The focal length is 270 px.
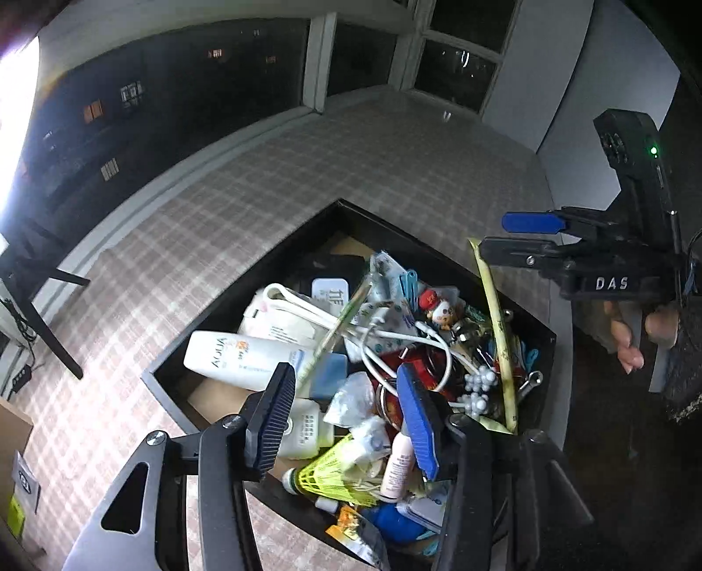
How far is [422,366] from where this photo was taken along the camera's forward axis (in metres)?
0.241

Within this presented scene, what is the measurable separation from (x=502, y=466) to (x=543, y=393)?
0.253 metres

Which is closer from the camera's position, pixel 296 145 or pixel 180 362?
pixel 180 362

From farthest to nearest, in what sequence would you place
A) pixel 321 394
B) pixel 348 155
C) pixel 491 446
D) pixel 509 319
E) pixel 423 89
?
pixel 423 89, pixel 348 155, pixel 509 319, pixel 321 394, pixel 491 446

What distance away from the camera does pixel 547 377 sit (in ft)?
0.803

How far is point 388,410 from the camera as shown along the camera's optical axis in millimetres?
198

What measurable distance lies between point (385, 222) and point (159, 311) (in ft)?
1.060

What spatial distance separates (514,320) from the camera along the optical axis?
0.302 meters

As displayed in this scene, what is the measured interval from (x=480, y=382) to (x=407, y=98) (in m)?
1.391

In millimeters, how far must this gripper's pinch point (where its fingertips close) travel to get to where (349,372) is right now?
104

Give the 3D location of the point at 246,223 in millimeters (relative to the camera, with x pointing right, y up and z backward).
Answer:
(-165, 119, -404)

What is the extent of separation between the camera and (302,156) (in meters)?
0.554

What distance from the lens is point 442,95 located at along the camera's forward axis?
102.2 cm

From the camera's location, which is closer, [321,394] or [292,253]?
[321,394]

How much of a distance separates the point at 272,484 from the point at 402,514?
111mm

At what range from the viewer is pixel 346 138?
65.3 cm

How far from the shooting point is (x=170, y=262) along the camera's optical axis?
33.1 centimetres

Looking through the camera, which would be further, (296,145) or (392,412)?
(296,145)

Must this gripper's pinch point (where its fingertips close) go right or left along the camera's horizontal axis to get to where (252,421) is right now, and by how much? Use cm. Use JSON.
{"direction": "left", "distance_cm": 3.1}

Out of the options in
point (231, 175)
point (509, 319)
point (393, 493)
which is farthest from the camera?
point (231, 175)

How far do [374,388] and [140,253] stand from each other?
39.2 cm

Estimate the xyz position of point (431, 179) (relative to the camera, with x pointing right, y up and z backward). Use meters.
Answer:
(0.210, 0.295, -0.614)

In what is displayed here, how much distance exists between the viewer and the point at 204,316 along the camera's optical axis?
24.6cm

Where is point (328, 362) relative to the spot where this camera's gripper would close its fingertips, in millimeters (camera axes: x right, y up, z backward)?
(-17, -21, -96)

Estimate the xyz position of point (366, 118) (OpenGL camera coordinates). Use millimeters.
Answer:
(63, 619, -794)

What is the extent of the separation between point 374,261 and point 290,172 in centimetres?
30.8

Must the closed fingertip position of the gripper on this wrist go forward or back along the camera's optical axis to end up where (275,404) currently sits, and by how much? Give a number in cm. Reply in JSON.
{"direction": "back", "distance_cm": 4.0}
